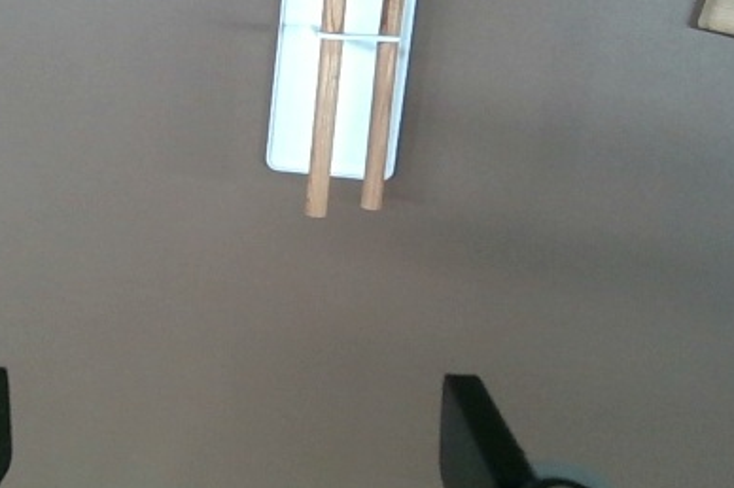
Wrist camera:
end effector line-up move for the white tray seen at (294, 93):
27 mm right and 61 mm up
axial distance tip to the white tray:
424 mm
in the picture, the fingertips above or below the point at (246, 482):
above
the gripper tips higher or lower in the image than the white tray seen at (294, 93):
lower
